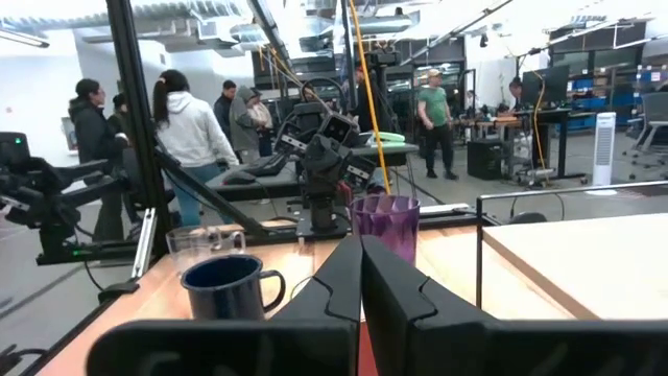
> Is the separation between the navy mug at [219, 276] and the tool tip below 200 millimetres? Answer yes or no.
No.
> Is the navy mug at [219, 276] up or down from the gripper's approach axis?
Down.
